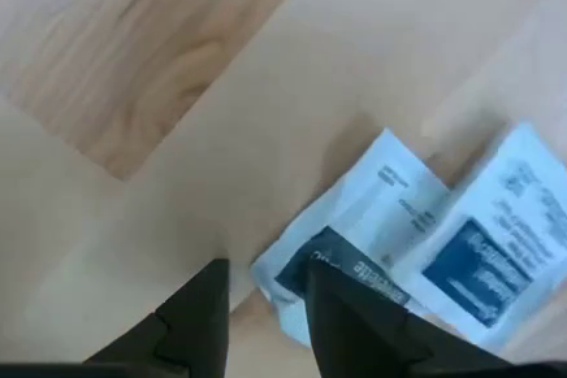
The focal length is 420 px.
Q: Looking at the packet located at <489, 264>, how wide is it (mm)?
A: 50 mm.
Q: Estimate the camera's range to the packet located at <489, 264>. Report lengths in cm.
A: 11 cm.
